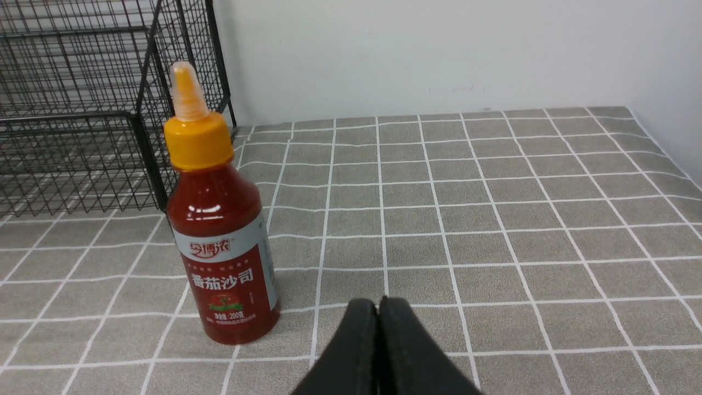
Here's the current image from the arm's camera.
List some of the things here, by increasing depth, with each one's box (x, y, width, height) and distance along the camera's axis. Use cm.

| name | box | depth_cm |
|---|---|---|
| red ketchup bottle | [164, 62, 116, 283] | 27.3 |
| black wire basket | [0, 0, 236, 217] | 57.9 |

